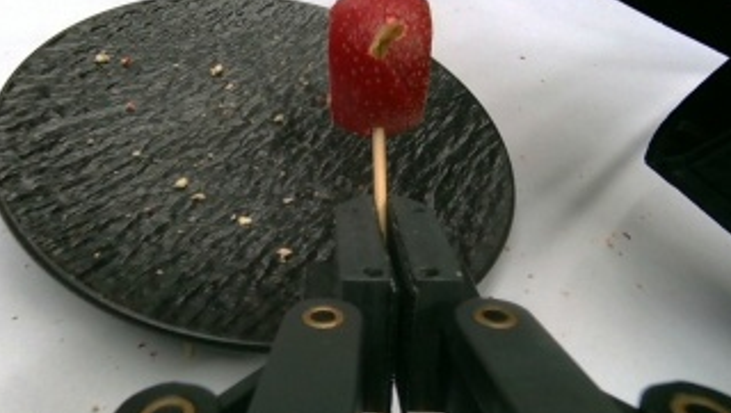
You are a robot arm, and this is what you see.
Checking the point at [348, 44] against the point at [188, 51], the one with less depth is the point at [348, 44].
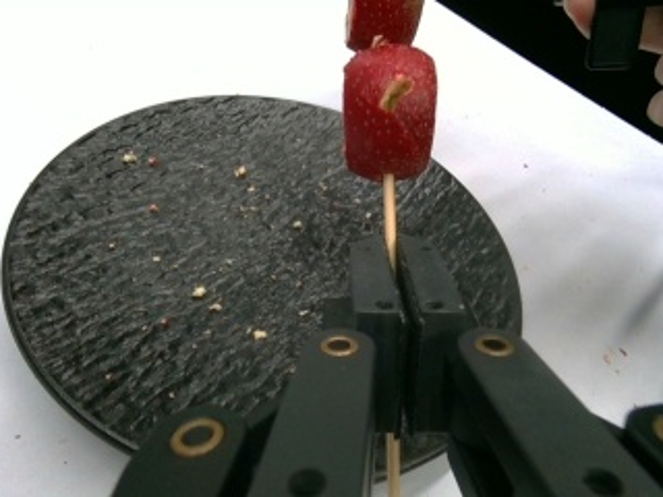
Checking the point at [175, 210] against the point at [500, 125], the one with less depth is the point at [175, 210].
